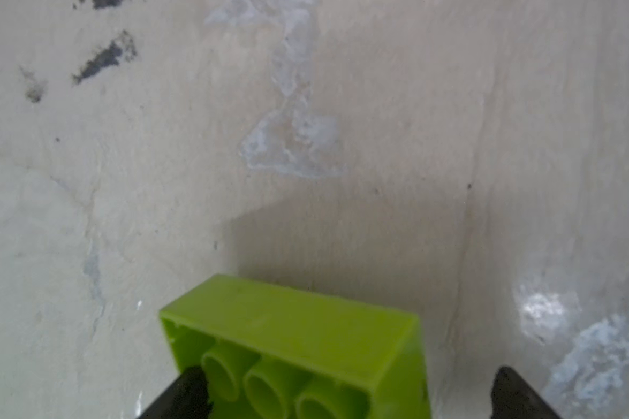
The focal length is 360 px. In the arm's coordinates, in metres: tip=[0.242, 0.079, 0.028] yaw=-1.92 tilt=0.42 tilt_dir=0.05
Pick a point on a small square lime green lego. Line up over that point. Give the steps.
Small square lime green lego: pixel (280, 401)
Spot straight below the gripper: (356, 363)
Gap right in the picture ≈ -0.013 m
Gap up in the picture ≈ 0.006 m, after correcting for the viewing angle (in raw pixels, the point is below the landing spot)
Picture right, in the arm's axes = (cos(yaw), sin(yaw)) = (cos(-1.92), sin(-1.92)) = (-0.342, -0.940)
Picture up, in the arm's axes = (-sin(yaw), cos(yaw)) = (0.940, -0.342)
Move = gap right × picture right + gap up × picture up = -0.013 × (-0.342, -0.940) + 0.006 × (0.940, -0.342) = (0.010, 0.010) m
Goal = tip + move = (0.242, 0.079) + (0.010, 0.010) = (0.252, 0.089) m
Length of the move = √(0.010² + 0.010²) = 0.014 m
Lined up before moving (within 0.02 m)? 0.014 < 0.02, so yes
